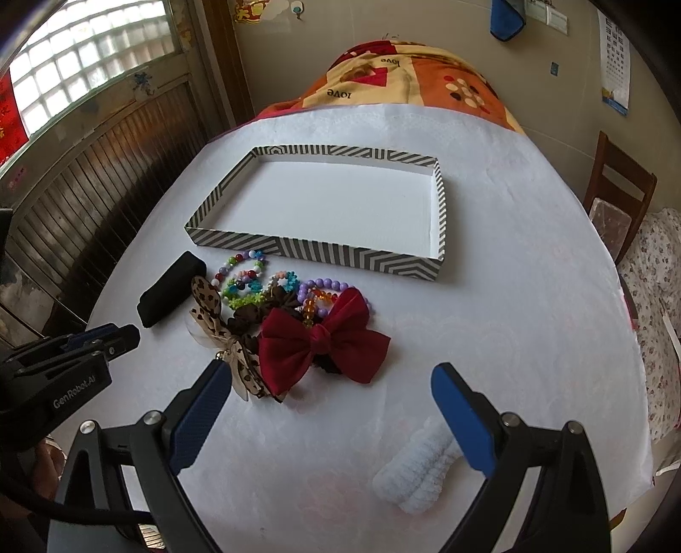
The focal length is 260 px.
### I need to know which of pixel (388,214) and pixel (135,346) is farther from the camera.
Pixel (388,214).

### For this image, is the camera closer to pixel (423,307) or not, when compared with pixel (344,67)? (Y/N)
Y.

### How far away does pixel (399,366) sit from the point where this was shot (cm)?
Approximately 22.6 centimeters.

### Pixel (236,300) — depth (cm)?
Approximately 27.3 centimeters.

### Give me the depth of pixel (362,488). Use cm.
Approximately 16.9 centimeters.

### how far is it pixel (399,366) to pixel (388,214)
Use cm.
Approximately 20.4 centimeters.

